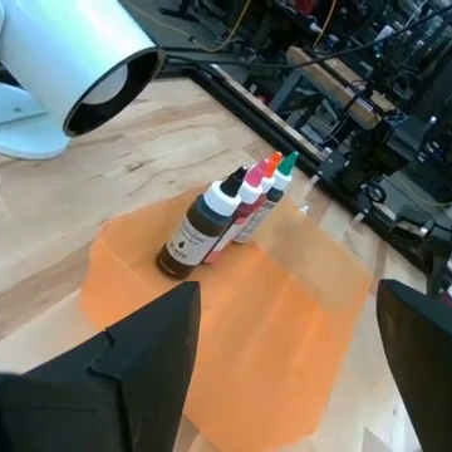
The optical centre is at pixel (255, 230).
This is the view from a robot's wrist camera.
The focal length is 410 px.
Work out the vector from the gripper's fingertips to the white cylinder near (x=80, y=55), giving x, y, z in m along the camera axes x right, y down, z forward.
-0.139, -0.148, 0.189
